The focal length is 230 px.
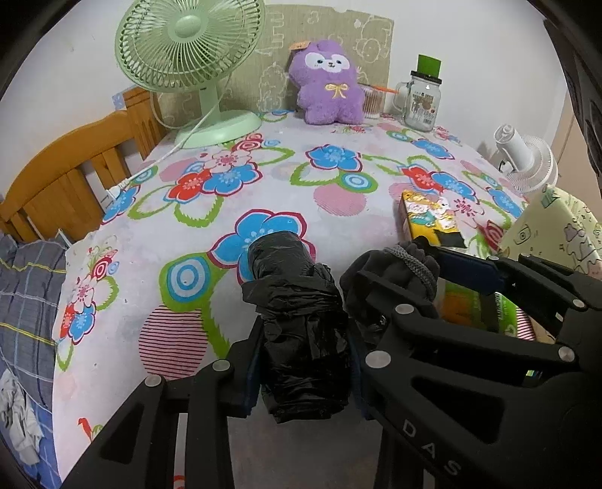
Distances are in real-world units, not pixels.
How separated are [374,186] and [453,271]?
0.16 m

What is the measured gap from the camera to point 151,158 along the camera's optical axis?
12.56 inches

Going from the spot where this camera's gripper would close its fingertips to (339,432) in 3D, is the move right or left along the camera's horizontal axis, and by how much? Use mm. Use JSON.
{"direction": "right", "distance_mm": 20}

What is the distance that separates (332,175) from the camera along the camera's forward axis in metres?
0.25

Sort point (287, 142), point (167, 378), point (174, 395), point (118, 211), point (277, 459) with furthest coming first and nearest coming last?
point (287, 142) → point (118, 211) → point (167, 378) → point (277, 459) → point (174, 395)

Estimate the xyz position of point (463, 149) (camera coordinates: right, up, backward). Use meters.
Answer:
(0.350, 0.249, -0.372)

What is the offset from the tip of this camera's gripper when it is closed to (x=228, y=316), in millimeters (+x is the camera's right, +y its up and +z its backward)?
(-49, -1, -16)

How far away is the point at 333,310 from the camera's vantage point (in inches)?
3.91

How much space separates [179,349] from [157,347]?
1.9 centimetres

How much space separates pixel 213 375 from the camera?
67 mm

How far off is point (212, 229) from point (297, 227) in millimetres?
77

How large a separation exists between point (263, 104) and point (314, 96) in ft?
0.54

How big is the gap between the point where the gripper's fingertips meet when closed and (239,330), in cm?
4.3

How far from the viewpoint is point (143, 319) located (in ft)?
0.46

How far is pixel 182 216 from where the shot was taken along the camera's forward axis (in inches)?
8.29

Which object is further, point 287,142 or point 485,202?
point 287,142

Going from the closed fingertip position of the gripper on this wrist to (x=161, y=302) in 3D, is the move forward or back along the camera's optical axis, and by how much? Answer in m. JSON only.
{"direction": "forward", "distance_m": 0.019}

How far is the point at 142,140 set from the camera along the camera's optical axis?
0.38 m

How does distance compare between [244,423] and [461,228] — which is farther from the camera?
[461,228]

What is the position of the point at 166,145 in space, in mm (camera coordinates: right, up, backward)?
(-268, 230, -353)

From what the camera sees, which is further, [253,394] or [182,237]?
[182,237]

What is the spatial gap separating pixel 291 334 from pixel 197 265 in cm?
11.7

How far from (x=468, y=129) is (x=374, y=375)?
2.863ft

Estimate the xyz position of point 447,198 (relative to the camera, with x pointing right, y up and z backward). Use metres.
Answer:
(0.177, 0.079, -0.237)

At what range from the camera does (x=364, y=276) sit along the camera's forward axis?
111mm

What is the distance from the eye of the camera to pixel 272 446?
96mm

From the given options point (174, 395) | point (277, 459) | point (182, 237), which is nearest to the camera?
point (174, 395)
